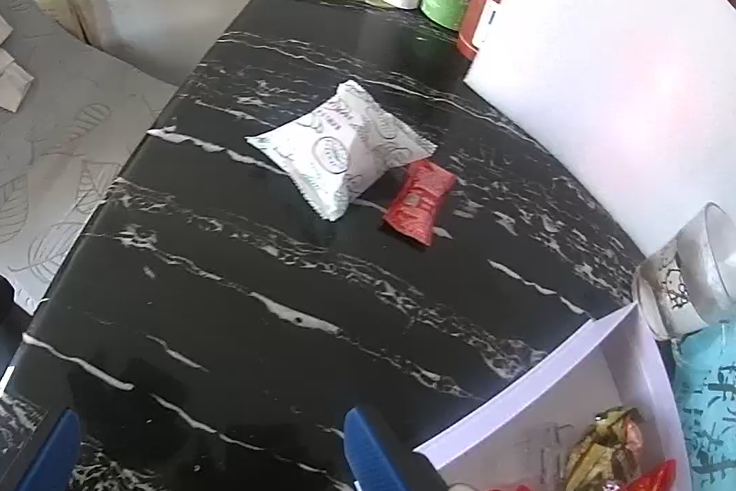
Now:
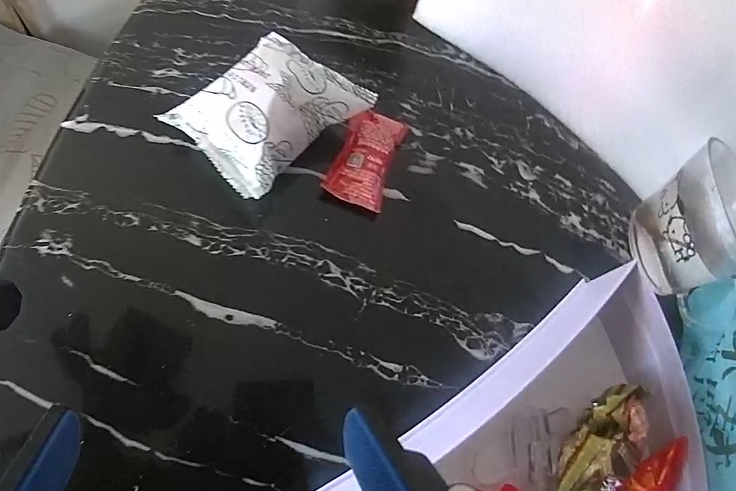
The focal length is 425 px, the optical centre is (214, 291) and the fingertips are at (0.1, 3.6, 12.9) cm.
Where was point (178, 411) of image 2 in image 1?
[243, 398]
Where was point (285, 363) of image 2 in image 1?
[343, 364]
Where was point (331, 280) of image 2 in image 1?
[386, 298]
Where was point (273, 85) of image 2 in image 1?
[355, 127]
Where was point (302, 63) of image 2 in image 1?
[377, 111]
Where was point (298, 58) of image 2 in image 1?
[373, 106]
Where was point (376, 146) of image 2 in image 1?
[430, 190]
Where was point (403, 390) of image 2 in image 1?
[437, 397]
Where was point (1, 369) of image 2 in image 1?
[71, 346]
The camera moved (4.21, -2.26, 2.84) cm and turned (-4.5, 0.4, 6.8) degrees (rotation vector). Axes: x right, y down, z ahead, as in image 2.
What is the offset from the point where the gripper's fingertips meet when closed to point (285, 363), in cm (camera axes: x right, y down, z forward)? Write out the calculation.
Same point in image 1: (343, 364)
Lens distortion: too large to triangulate
Estimated depth ≈ 21.8 cm
Right of the camera = (x - centre x) · depth / focal length = (285 - 214) · 21.8 / 425 = 3.6 cm
Down from the camera = (y - centre y) · depth / focal length = (363 - 291) · 21.8 / 425 = 3.7 cm
From the fingertips = (right, down, depth) - fingertips = (3.6, 3.7, 21.8) - (0.1, 3.6, 12.9) = (3.5, 0.1, 8.9) cm
Would the fingertips close on that exact spot? no
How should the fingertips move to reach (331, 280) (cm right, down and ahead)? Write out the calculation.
Same point in image 1: (386, 298)
Lens distortion: too large to triangulate
Estimated depth ≈ 22.6 cm
Right of the camera ≈ 6.4 cm
Down from the camera ≈ -0.6 cm
From the fingertips = (right, down, depth) - fingertips = (6.4, -0.6, 22.6) - (0.1, 3.6, 12.9) = (6.3, -4.2, 9.7) cm
Would the fingertips close on that exact spot? no
